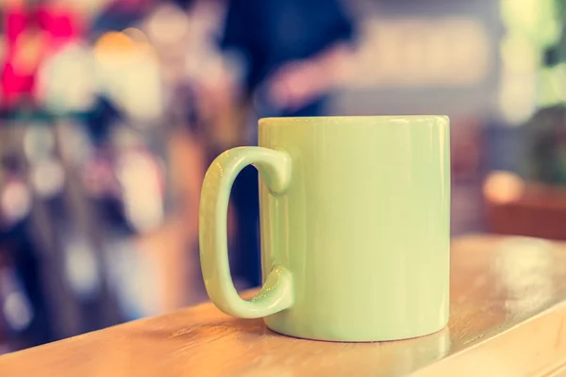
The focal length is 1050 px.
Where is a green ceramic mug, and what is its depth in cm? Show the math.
Pixel: (341, 227)
Edge pixels: (201, 246), (448, 212)
Apparent span = sqrt((448 - 201)^2 + (246 - 212)^2) = 249 px
Physical span ≈ 10.7 cm
Distance = focal length * physical span / apparent span = 1050 * 10.7 / 249 = 45.1 cm
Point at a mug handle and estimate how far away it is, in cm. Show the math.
Pixel: (218, 236)
Edge pixels: (239, 149), (241, 317)
Apparent span = sqrt((241 - 239)^2 + (317 - 149)^2) = 168 px
Physical span ≈ 7.1 cm
Distance = focal length * physical span / apparent span = 1050 * 7.1 / 168 = 44.4 cm
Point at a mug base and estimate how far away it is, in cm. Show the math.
Pixel: (352, 337)
Edge pixels: (265, 324), (441, 332)
Apparent span = sqrt((441 - 265)^2 + (332 - 324)^2) = 176 px
Physical span ≈ 7.6 cm
Distance = focal length * physical span / apparent span = 1050 * 7.6 / 176 = 45.3 cm
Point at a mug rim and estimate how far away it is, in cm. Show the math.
Pixel: (349, 117)
Edge pixels: (258, 121), (447, 117)
Apparent span = sqrt((447 - 258)^2 + (121 - 117)^2) = 189 px
Physical span ≈ 8.5 cm
Distance = focal length * physical span / apparent span = 1050 * 8.5 / 189 = 47.2 cm
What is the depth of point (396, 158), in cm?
45.2
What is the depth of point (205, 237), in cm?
44.6
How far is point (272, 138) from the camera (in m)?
0.468
